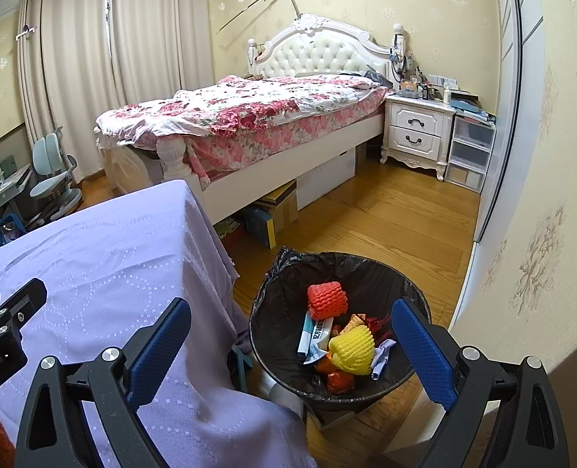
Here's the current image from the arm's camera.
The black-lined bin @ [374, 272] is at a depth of 426 mm.
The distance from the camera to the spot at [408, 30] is 1446 mm.
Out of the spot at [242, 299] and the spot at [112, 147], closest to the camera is the spot at [242, 299].
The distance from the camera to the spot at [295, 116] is 1007 mm.
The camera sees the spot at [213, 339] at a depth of 331 mm.
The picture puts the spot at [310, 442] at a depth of 534 mm.
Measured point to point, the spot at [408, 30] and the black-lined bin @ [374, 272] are 2191 mm apart.
